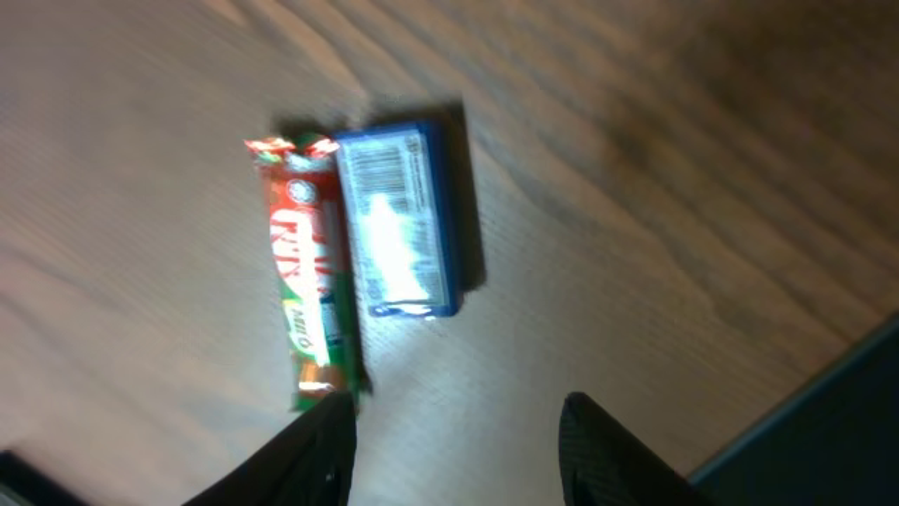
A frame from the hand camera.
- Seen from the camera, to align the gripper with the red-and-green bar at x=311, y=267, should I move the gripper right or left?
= left
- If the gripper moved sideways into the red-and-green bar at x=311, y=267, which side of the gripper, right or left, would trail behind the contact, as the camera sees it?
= right
